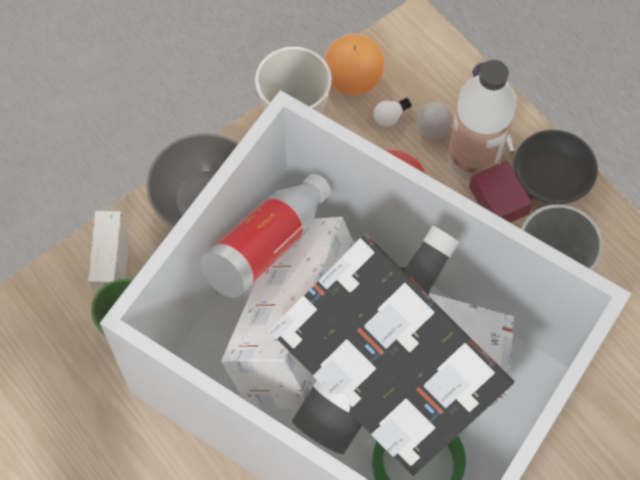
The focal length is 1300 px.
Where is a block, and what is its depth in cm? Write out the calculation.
Location: (501, 192)
Endpoints: (485, 170), (515, 220)
Apparent size = √((515 - 485)² + (220 - 170)²) = 58 px
Real size ≈ 6.6 cm
Depth = focal length · real size / apparent size = 1300 · 6.6 / 58 = 147.9 cm
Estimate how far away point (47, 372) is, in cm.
142.5
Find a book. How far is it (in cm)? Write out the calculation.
Location: (391, 355)
Endpoints: (317, 282), (463, 428)
Apparent size = √((463 - 317)² + (428 - 282)²) = 206 px
Real size ≈ 19.1 cm
Depth = focal length · real size / apparent size = 1300 · 19.1 / 206 = 120.5 cm
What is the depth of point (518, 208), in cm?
147.3
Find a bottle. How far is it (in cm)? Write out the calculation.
Location: (263, 236)
Endpoints: (250, 213), (285, 251)
Apparent size = √((285 - 250)² + (251 - 213)²) = 52 px
Real size ≈ 5.2 cm
Depth = focal length · real size / apparent size = 1300 · 5.2 / 52 = 130.0 cm
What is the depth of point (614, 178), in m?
2.23
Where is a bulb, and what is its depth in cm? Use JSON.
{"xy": [390, 111], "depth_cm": 152.5}
